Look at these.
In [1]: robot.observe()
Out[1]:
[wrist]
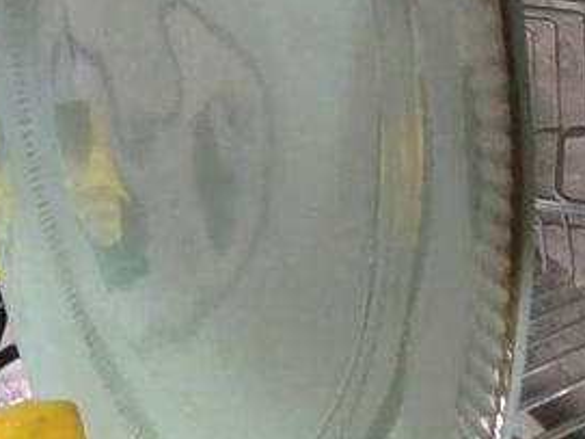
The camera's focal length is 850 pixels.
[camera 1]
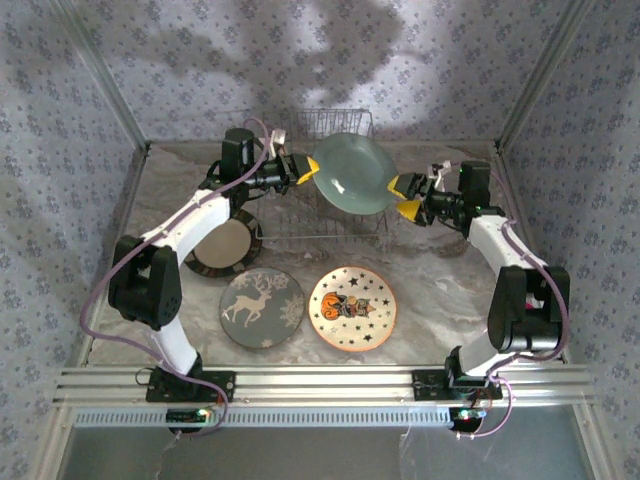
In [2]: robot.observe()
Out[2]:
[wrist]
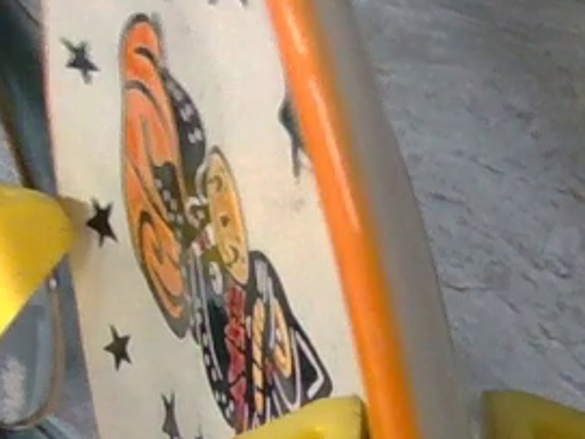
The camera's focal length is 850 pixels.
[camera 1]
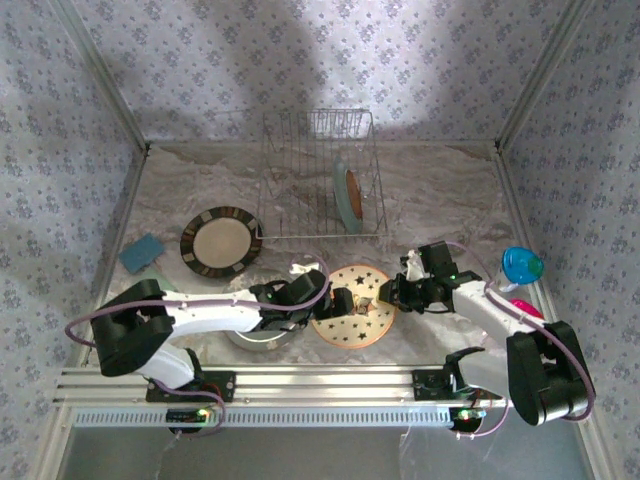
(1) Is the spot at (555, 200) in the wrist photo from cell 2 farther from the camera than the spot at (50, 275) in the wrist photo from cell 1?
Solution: nope
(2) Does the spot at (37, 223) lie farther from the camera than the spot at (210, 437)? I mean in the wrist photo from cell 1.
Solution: yep
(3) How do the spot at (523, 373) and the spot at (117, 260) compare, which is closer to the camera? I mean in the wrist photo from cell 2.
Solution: the spot at (523, 373)
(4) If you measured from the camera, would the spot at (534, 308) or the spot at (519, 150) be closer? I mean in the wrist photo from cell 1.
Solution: the spot at (519, 150)
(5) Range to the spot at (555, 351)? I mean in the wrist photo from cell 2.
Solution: 133 millimetres
